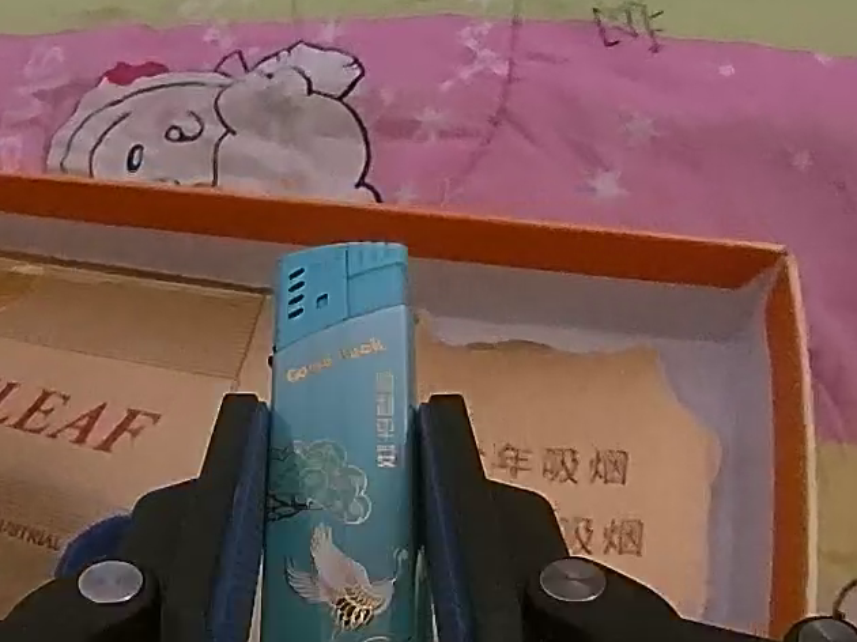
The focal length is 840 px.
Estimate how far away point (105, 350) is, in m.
0.19
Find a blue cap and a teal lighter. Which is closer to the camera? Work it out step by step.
Blue cap: at (323, 287), depth ≈ 13.3 cm
Teal lighter: at (338, 600), depth ≈ 10.4 cm
Compare the depths: 10.4 < 13.3
Answer: teal lighter
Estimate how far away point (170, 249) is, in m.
0.19
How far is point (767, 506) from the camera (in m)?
0.13
